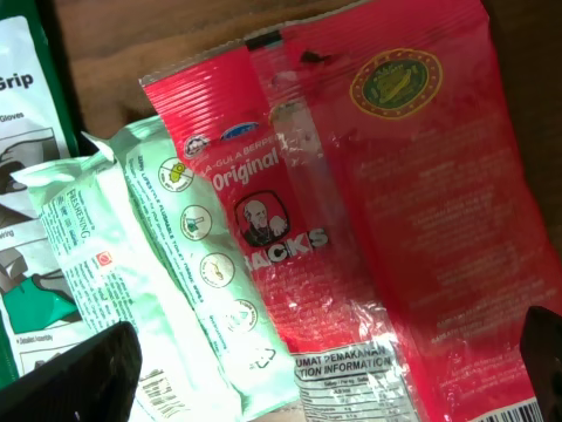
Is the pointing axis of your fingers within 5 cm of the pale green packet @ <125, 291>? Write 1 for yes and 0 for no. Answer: 0
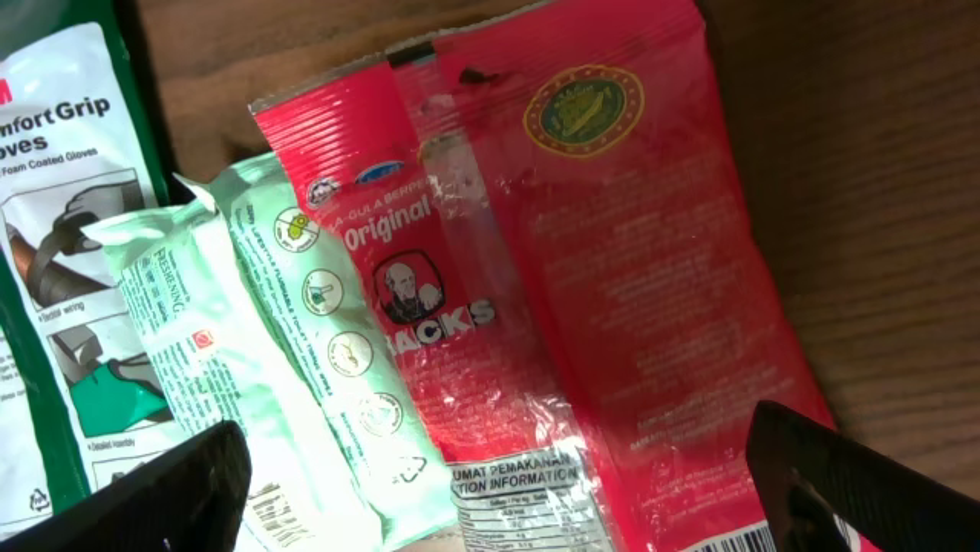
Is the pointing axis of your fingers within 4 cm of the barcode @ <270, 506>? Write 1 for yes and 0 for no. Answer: 0
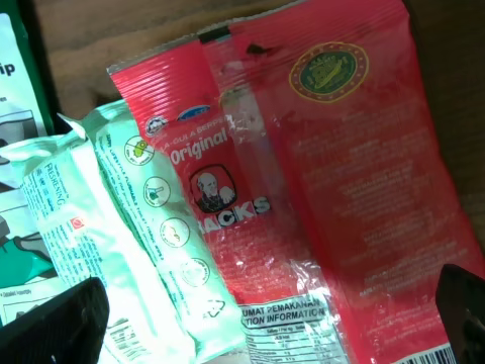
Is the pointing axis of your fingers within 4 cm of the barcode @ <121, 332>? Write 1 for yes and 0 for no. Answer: 0
